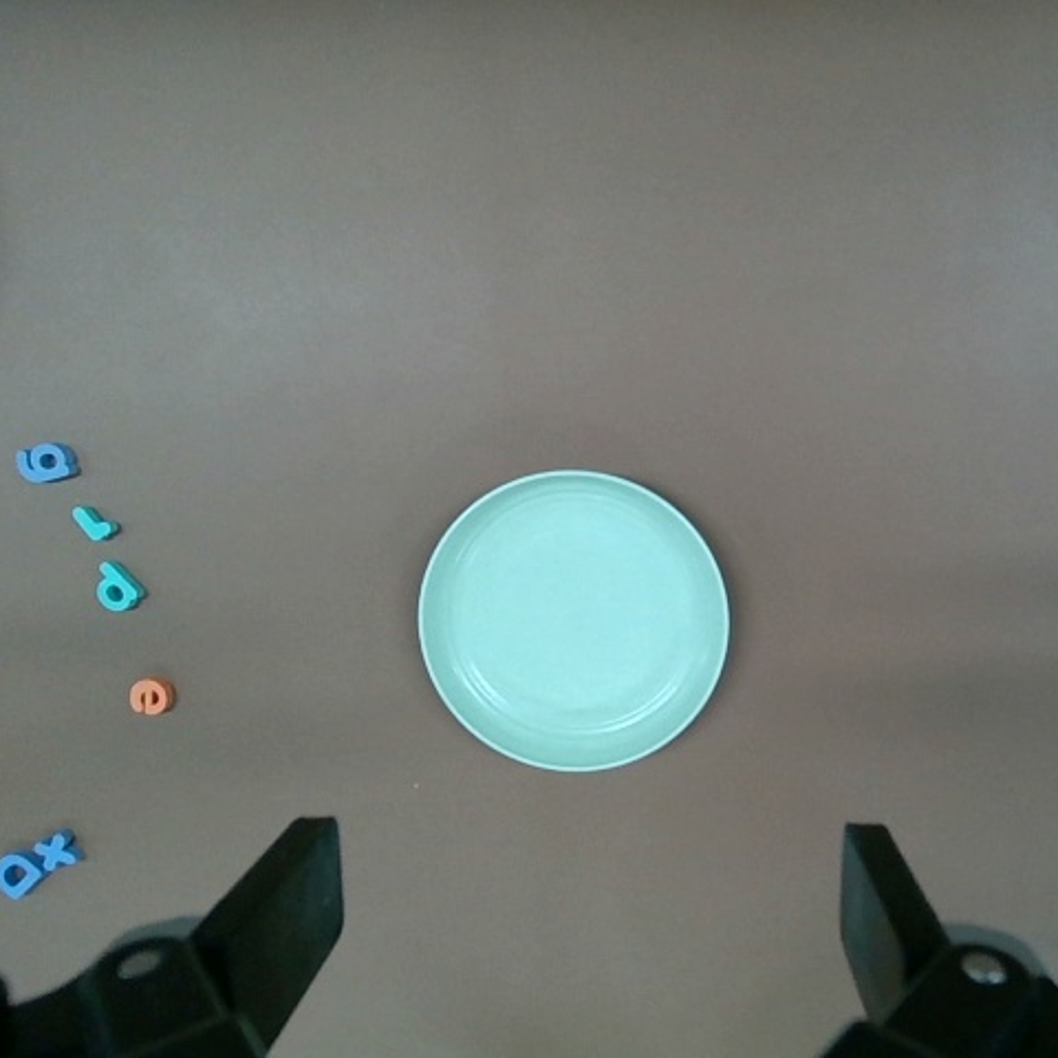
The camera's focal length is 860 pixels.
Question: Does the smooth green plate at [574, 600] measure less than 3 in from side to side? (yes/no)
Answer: No.

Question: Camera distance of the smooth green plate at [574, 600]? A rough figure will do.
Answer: Close to 56 cm.

